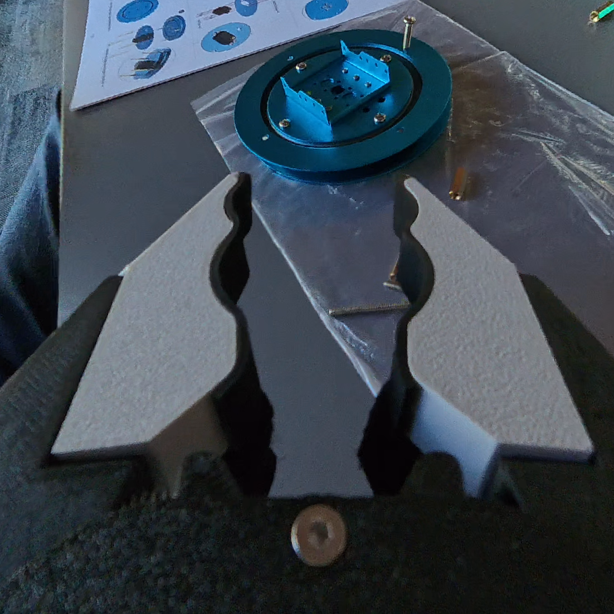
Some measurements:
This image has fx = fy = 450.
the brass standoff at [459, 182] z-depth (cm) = 20
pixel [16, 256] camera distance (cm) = 40
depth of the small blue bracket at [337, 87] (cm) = 23
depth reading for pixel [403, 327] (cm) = 8
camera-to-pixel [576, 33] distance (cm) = 23
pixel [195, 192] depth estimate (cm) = 25
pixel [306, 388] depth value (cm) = 18
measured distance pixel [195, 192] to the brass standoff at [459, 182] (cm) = 14
